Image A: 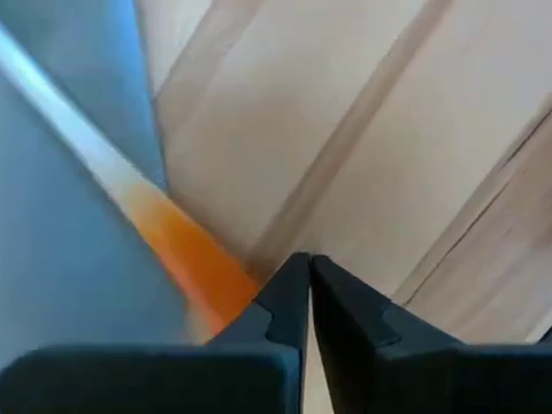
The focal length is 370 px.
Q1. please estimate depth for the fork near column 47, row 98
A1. 0.092 metres.

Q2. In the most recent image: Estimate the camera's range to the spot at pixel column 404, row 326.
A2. 0.064 metres.

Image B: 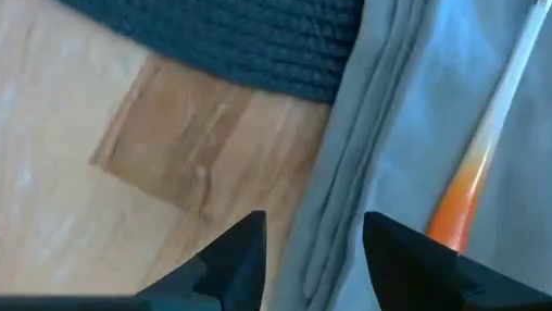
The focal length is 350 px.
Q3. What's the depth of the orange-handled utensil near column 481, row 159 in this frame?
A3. 0.126 metres.

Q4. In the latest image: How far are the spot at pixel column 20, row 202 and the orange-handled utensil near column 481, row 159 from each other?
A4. 0.157 metres.

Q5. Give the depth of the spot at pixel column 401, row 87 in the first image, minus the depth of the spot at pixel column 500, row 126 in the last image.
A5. -0.030 metres.

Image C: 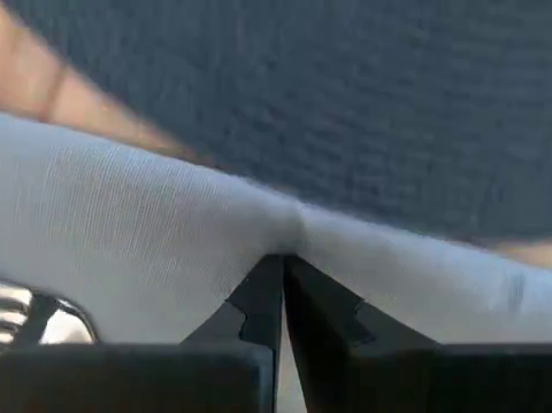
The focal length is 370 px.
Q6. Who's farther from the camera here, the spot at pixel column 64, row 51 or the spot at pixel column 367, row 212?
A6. The spot at pixel column 367, row 212.

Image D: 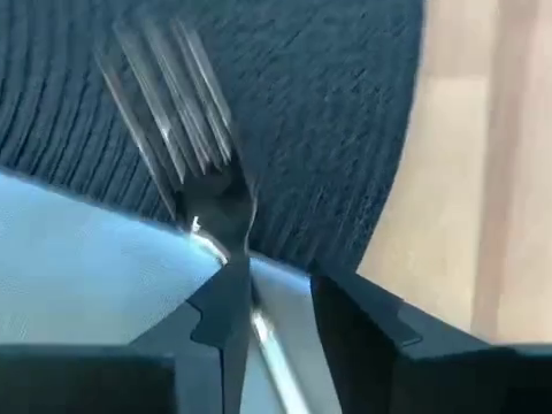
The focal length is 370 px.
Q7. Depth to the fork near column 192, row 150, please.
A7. 0.106 metres.

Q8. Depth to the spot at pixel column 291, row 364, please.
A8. 0.108 metres.

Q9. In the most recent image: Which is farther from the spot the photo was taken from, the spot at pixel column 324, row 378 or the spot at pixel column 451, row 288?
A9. The spot at pixel column 451, row 288.

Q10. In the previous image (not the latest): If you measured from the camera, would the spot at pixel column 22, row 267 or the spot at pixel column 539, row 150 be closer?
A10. The spot at pixel column 22, row 267.

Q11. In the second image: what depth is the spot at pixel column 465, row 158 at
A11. 0.126 metres.

